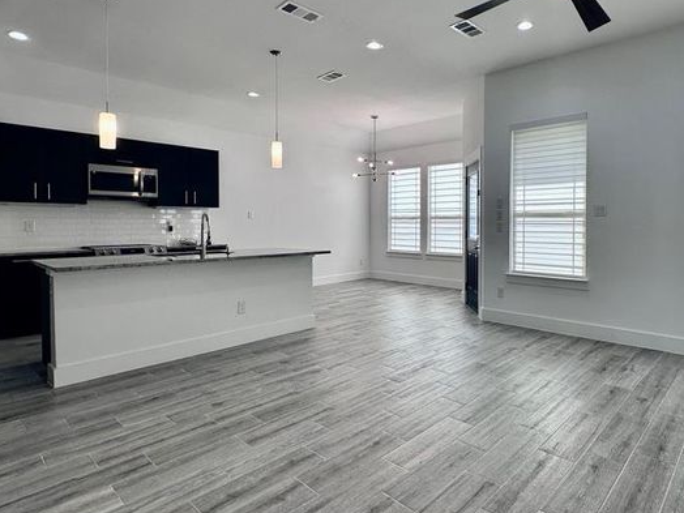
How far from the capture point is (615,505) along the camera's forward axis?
71.7 inches

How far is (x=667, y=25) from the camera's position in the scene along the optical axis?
3.40m

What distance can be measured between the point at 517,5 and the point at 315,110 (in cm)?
410

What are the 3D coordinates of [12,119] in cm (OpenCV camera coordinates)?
(-383, -167, 568)

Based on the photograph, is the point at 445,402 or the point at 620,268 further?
the point at 620,268

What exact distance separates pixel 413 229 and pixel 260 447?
21.4ft

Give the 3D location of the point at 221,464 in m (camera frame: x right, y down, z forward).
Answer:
(-0.61, 1.09, 2.47)

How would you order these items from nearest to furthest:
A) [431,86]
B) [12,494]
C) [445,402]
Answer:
[12,494] → [445,402] → [431,86]

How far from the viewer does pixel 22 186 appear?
5526 millimetres

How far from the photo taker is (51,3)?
3.81m

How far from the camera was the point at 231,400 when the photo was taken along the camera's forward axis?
328 centimetres

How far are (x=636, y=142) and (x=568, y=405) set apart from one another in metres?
2.75

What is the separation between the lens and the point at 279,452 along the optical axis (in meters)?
2.52

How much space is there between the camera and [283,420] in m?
2.89

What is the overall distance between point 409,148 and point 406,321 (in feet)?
14.5

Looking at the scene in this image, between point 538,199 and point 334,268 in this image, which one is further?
point 334,268

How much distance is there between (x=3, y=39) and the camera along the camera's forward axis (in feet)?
15.3

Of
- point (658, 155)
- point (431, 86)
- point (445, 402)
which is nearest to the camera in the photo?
point (445, 402)

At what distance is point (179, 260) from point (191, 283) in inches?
11.1

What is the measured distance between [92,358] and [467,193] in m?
4.93

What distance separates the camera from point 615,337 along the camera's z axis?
4032 mm

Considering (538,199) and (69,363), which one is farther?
(538,199)

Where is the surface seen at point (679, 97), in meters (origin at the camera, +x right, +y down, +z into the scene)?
(3.20, -1.51, 3.43)
